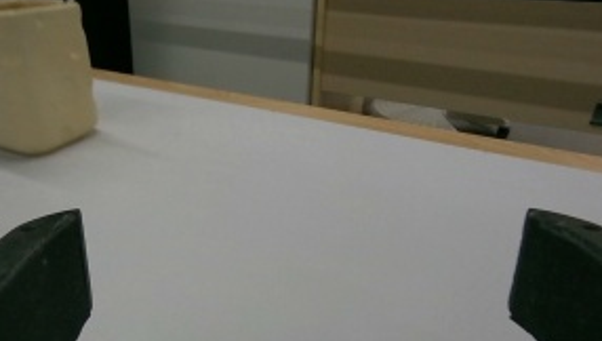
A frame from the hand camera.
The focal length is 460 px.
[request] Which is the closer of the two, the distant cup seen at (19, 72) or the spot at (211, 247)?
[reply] the spot at (211, 247)
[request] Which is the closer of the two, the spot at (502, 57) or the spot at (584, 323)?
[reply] the spot at (584, 323)
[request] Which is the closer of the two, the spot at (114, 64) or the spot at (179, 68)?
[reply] the spot at (114, 64)
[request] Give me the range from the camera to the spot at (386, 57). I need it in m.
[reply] 1.47 meters
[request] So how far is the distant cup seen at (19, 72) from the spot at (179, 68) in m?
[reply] 1.48 meters
